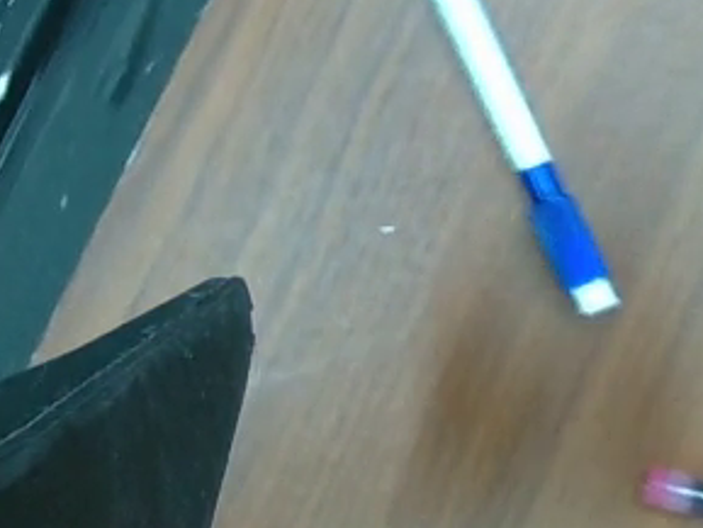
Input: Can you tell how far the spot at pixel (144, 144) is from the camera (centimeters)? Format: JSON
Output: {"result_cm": 26.5}
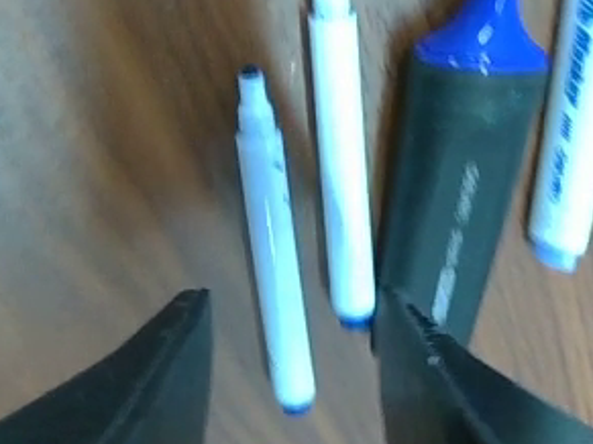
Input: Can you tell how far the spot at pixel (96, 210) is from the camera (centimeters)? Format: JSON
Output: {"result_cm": 16.3}
